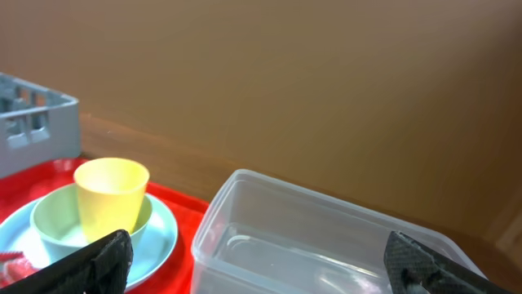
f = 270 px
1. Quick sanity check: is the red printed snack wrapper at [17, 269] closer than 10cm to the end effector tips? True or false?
False.
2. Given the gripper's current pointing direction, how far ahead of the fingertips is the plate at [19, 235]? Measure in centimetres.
15.0cm.
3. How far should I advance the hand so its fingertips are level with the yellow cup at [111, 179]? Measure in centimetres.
18.6cm.
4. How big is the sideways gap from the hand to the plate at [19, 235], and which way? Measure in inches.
10.5in left.
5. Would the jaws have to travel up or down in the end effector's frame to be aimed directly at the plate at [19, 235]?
Down.
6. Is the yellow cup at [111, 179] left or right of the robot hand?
Left.
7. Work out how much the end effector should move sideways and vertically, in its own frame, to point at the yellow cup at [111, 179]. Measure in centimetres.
17.0cm left / 8.8cm down.
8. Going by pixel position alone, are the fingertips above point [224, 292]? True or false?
True.
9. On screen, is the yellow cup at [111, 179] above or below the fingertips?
Above.
